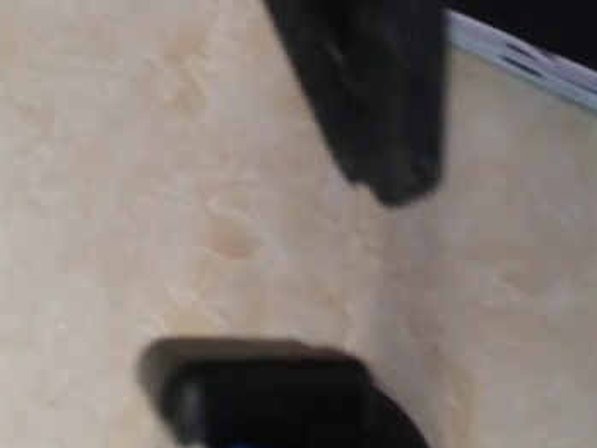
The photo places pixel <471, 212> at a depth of 351mm.
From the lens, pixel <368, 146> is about 122mm away.
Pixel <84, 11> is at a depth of 355mm.
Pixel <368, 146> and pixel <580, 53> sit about 254mm from each other.
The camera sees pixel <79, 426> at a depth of 316mm.
